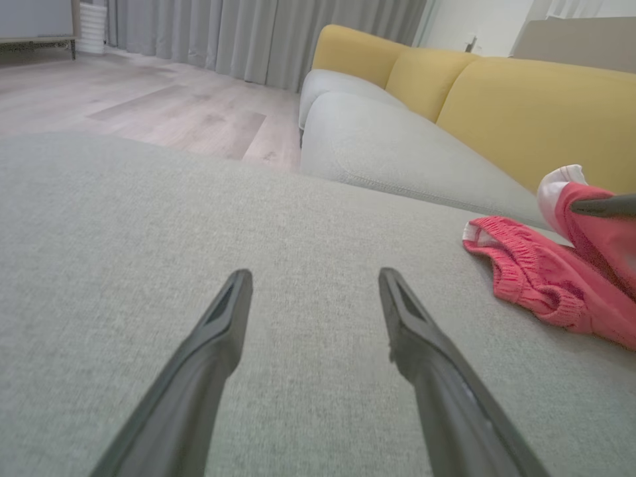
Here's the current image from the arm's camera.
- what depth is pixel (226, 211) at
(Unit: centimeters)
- 29.0 centimeters
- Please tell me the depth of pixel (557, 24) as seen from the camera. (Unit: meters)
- 1.359 meters
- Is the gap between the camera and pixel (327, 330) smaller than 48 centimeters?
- Yes
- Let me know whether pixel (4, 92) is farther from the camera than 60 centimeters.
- Yes
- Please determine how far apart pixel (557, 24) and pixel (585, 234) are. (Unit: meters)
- 1.606 meters
